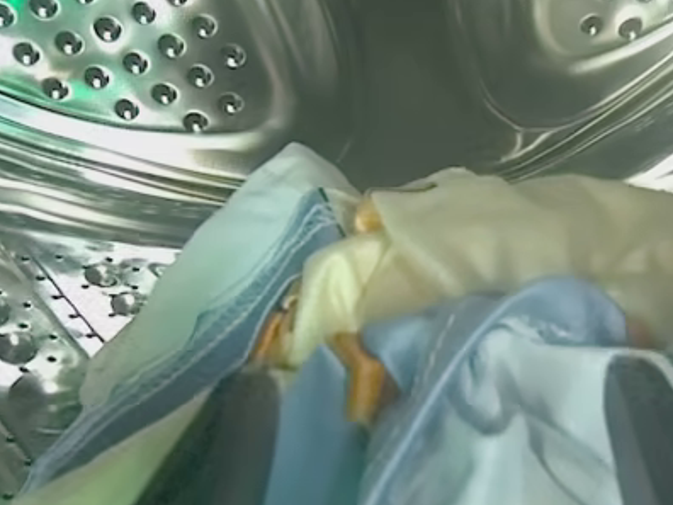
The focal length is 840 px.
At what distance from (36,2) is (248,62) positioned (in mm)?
78

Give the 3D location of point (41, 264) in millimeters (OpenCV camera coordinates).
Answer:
(-109, 4, 334)

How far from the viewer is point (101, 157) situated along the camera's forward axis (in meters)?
0.353

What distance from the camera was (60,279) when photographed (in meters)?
0.332

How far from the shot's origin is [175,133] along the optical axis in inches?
14.00

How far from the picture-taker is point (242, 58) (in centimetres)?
33.4

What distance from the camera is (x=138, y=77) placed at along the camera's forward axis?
343 mm

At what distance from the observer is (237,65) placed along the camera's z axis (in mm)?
336

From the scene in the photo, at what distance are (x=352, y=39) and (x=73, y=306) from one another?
0.469 feet

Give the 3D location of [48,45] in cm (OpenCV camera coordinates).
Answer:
(-10.7, -7.9, 33.4)

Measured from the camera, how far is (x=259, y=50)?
0.330m

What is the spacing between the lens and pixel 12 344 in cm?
31.1
